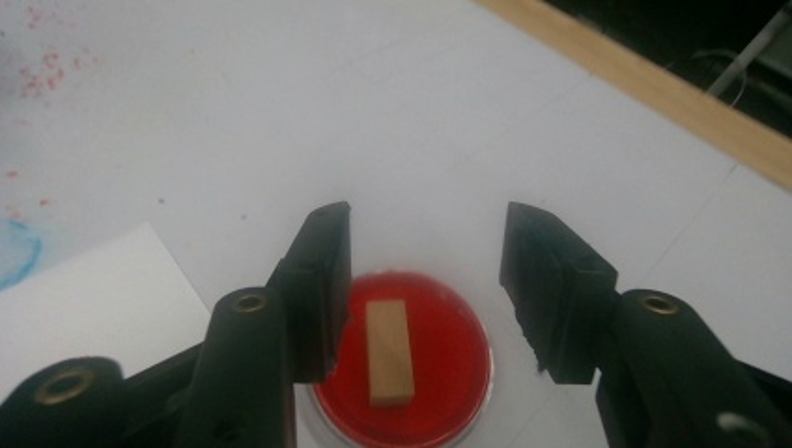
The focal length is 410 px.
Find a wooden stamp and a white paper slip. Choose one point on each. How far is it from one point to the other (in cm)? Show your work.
Wooden stamp: at (391, 353), depth ≈ 14.5 cm
White paper slip: at (101, 308), depth ≈ 18.0 cm
Difference in the image plane ≈ 13.0 cm
Depth difference = 18.0 - 14.5 = 3.5 cm
Distance = √(difference in the image plane² + depth difference²) = √(13.0² + 3.5²) = 13.5 cm
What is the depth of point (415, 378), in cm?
16.4
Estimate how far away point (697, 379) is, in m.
0.054
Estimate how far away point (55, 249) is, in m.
0.195
